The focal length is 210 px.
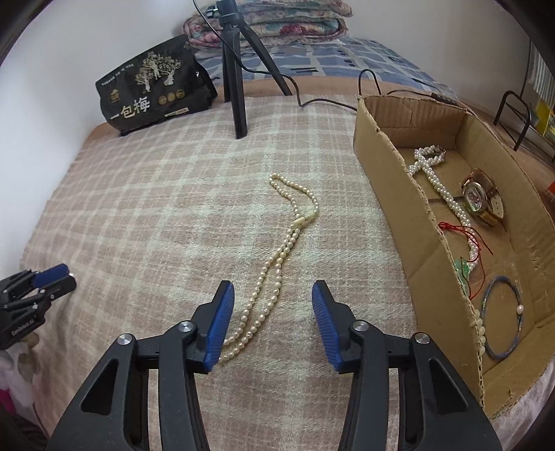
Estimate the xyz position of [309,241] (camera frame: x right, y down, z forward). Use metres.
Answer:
(0.027, 0.008, 0.158)

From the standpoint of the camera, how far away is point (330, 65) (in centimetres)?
44.7

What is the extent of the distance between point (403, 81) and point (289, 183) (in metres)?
0.49

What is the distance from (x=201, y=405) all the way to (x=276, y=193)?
182 millimetres

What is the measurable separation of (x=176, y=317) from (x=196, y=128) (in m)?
0.26

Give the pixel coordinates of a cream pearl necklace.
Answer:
(277, 258)

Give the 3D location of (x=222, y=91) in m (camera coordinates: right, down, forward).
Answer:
(-0.102, -0.279, 0.355)

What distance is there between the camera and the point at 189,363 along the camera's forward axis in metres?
0.06

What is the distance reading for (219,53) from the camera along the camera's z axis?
709mm

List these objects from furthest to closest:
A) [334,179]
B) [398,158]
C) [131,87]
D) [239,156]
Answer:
1. [131,87]
2. [239,156]
3. [334,179]
4. [398,158]

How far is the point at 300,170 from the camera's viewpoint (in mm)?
201

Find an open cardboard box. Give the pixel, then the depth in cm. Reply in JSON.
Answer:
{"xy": [388, 162], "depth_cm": 12.4}

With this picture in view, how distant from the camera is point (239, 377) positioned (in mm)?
113

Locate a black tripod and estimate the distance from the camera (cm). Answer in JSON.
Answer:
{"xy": [236, 86], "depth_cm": 22.3}

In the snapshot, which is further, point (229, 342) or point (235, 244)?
point (235, 244)

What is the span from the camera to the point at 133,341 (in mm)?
61

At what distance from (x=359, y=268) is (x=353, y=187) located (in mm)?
77

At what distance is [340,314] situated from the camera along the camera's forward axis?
82mm

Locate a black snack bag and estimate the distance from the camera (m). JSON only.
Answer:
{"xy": [152, 93], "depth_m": 0.278}

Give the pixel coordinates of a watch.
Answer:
[480,197]

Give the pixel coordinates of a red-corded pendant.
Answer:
(465, 271)

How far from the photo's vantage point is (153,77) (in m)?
0.26

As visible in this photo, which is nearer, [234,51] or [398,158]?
[398,158]
